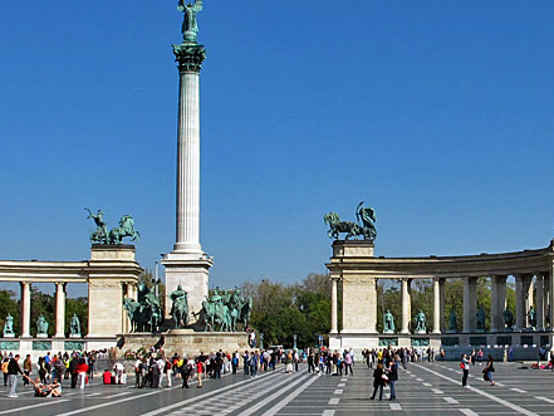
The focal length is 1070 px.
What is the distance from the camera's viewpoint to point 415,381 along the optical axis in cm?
5889

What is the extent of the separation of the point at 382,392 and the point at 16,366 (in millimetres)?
15372

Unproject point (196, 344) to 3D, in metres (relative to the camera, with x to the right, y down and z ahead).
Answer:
(-5.77, 9.84, 76.87)

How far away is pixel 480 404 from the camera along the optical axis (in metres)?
41.0

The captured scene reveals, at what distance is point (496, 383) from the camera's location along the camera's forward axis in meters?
56.9

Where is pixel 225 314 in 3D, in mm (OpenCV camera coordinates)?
(-3803, 7878, 79005)

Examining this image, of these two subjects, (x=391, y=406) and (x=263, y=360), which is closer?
(x=391, y=406)

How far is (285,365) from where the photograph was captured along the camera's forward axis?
77912mm

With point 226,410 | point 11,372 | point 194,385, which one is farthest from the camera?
point 194,385

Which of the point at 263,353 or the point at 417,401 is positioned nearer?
the point at 417,401

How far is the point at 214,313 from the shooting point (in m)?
77.8

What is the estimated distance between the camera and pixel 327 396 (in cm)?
4592

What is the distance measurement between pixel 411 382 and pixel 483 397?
1254 centimetres

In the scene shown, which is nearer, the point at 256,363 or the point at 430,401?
the point at 430,401

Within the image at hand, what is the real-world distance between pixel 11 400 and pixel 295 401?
454 inches

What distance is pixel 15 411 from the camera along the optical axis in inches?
1451

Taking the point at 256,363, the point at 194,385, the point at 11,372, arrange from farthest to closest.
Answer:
the point at 256,363, the point at 194,385, the point at 11,372

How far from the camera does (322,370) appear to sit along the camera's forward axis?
72720 mm

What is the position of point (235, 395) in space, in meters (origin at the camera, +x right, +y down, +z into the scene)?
(-1.79, 8.05, 46.22)

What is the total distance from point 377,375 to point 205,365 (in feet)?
75.4

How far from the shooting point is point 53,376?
50856 millimetres

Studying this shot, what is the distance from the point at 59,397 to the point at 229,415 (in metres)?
12.4

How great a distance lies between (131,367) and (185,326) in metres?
8.43
